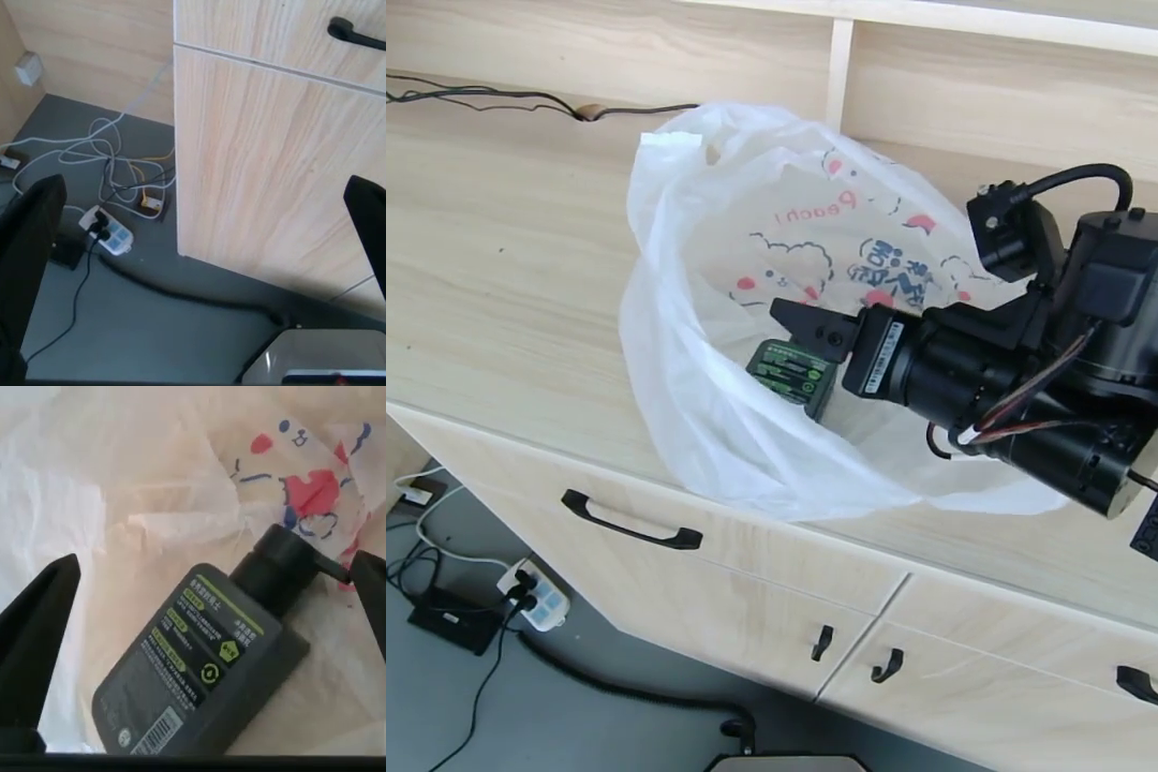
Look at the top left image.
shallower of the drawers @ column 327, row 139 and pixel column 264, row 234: drawers @ column 327, row 139
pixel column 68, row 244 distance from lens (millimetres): 1016
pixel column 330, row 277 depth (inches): 32.6
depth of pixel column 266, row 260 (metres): 0.852
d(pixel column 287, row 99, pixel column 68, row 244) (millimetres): 774
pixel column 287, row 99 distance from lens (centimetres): 44.3
